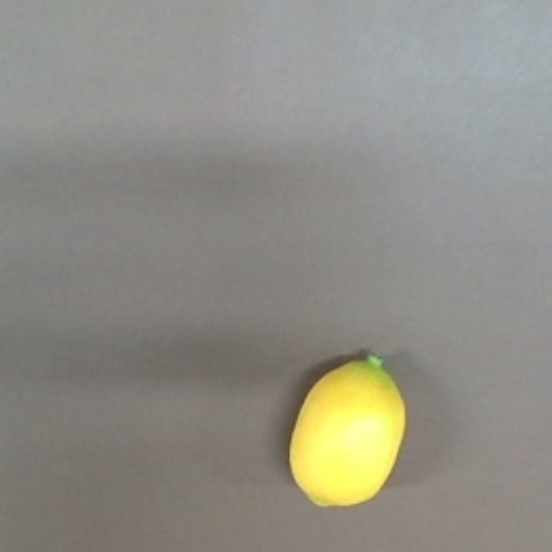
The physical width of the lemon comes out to 6.3 centimetres.
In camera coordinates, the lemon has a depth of 44.0 centimetres.
